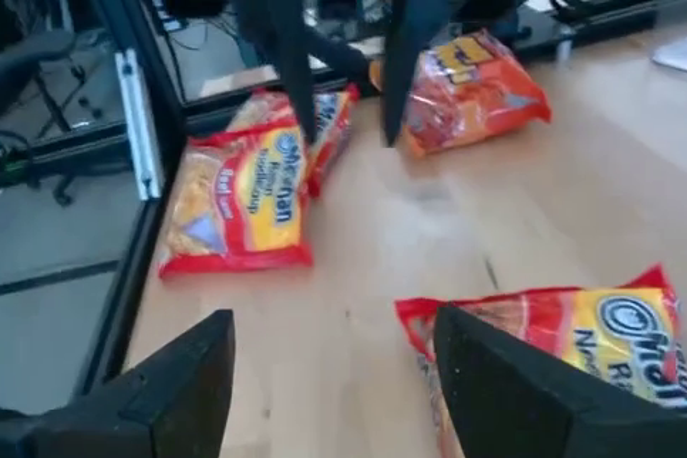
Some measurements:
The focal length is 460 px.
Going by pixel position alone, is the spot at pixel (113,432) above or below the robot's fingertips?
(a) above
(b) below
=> b
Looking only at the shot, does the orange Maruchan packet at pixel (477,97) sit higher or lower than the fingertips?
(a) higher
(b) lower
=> a
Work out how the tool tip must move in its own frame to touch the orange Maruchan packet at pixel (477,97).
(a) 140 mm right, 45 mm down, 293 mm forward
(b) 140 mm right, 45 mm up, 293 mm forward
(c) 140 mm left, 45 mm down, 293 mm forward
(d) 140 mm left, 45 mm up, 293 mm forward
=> b
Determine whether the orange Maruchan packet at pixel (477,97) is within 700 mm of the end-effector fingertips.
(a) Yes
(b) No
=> a
